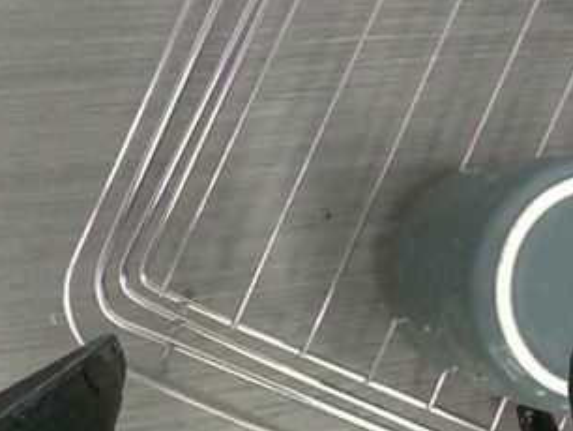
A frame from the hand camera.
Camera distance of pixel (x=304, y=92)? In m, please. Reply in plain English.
Around 0.320 m.

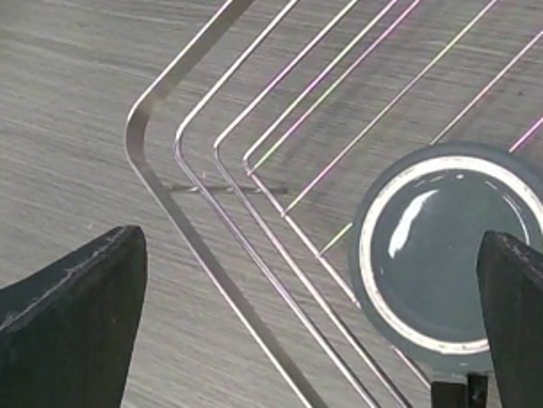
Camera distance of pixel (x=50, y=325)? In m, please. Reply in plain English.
Around 0.102 m.

